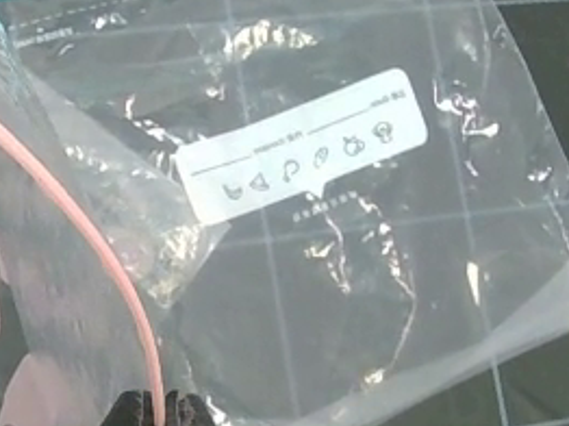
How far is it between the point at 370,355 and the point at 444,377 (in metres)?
0.039

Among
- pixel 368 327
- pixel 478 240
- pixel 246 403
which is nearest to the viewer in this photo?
pixel 246 403

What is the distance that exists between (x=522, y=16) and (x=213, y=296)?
0.734 ft

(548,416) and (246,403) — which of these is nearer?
(246,403)

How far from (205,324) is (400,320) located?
9.6 centimetres

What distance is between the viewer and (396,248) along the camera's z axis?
16.67 inches

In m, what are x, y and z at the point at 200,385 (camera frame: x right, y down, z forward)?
(-0.038, 0.079, 0.381)

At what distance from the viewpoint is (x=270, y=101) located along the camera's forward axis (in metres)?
0.422

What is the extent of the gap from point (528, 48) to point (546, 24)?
1.8 centimetres

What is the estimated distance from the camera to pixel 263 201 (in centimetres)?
41.0

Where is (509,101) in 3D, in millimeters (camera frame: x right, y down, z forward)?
(113, -55, 460)

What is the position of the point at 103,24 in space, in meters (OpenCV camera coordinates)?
(-0.086, -0.088, 0.407)

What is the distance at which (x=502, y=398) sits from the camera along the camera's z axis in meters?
0.422

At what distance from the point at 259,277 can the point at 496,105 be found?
155mm

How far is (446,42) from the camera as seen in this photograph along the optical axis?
0.458m

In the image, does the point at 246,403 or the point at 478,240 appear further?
the point at 478,240

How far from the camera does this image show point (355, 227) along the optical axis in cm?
42.0

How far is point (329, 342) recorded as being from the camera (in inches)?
15.86

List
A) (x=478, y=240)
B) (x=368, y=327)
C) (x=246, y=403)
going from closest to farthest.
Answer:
(x=246, y=403) → (x=368, y=327) → (x=478, y=240)

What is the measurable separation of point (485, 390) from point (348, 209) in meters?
0.110

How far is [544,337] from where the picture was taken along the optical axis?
0.436 m

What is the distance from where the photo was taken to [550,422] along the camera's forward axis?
0.426 m

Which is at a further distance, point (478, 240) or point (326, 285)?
point (478, 240)
